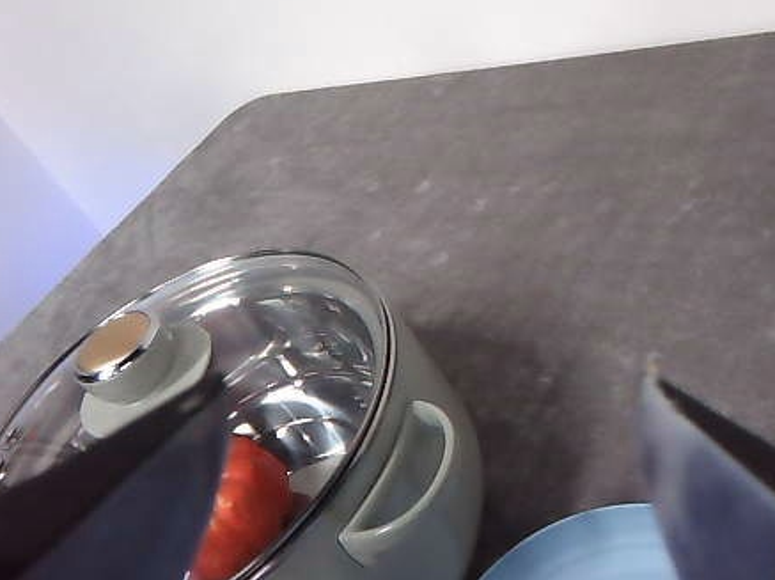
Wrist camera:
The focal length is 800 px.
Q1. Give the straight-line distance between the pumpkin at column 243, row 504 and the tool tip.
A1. 30.8 cm.

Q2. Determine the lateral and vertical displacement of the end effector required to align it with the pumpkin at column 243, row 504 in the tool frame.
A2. 9.6 cm left, 20.0 cm down.

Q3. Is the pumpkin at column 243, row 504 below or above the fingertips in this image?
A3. Below.

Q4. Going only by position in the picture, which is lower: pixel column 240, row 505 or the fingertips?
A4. Pixel column 240, row 505.

